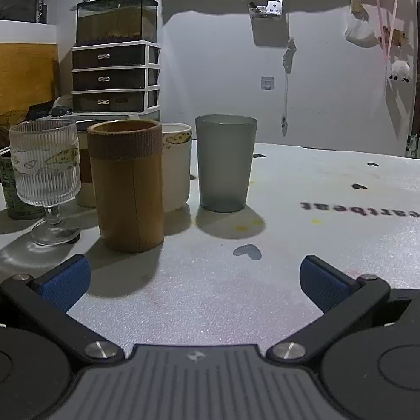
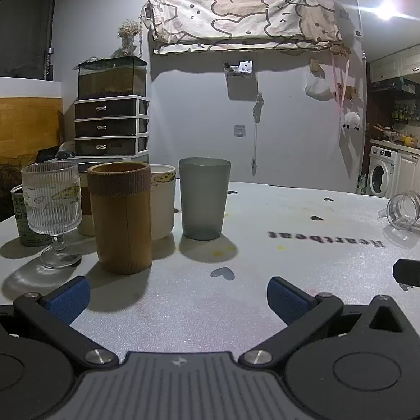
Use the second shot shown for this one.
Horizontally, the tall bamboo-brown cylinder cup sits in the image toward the left.
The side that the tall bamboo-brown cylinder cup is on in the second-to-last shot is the left.
